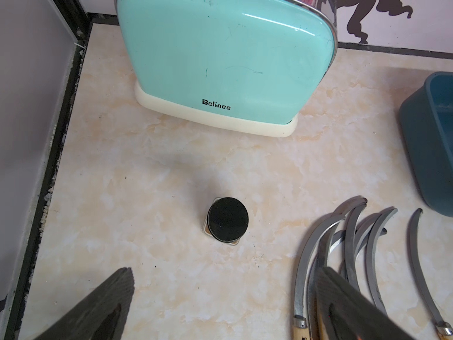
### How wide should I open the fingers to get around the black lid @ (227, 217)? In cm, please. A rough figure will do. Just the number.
4

